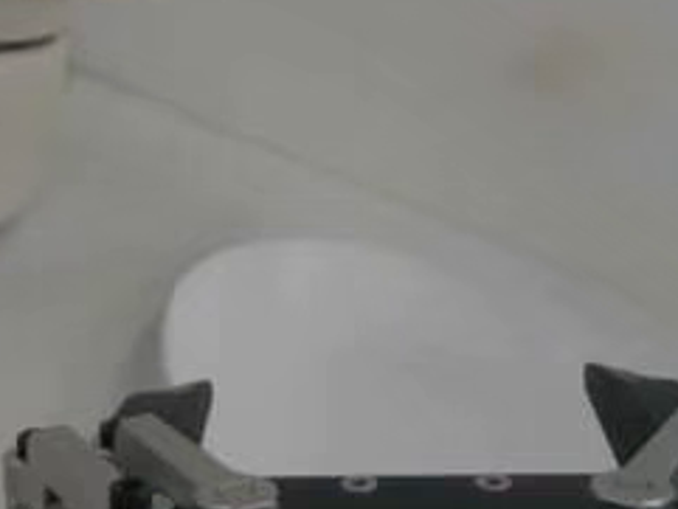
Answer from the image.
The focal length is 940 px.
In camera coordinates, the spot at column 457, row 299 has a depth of 49.3 centimetres.
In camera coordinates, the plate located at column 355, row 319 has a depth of 43.9 centimetres.
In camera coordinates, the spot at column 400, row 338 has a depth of 44.7 centimetres.
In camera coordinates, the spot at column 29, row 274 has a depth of 38.8 centimetres.
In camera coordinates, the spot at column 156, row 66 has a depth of 68.6 centimetres.
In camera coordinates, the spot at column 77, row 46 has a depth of 68.5 centimetres.
